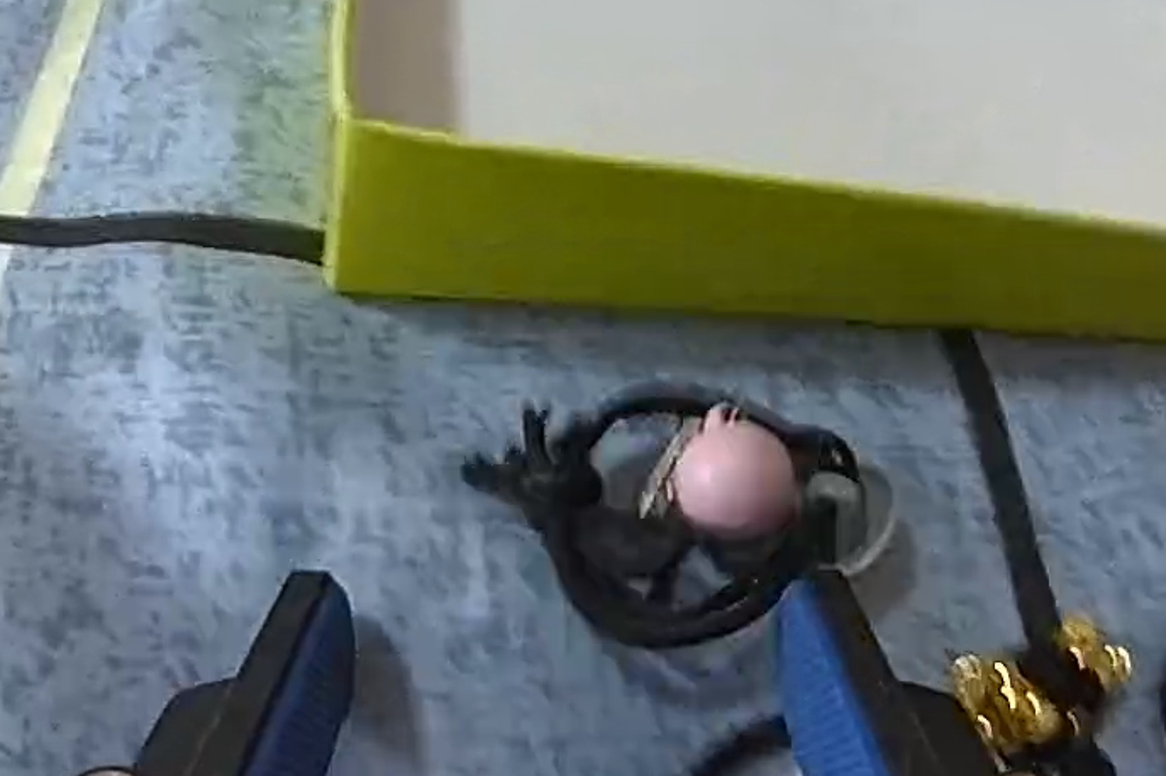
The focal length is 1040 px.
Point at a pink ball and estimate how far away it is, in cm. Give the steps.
Position in the image: (739, 490)
Endpoints: (680, 457), (799, 507)
Apparent size = sqrt((799 - 680)**2 + (507 - 457)**2) = 129 px
Real size ~ 1.6 cm
Distance = focal length * real size / apparent size = 1040 * 1.6 / 129 = 12.9 cm
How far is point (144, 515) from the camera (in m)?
0.124
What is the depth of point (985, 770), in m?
0.081
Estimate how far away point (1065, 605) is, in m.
0.144
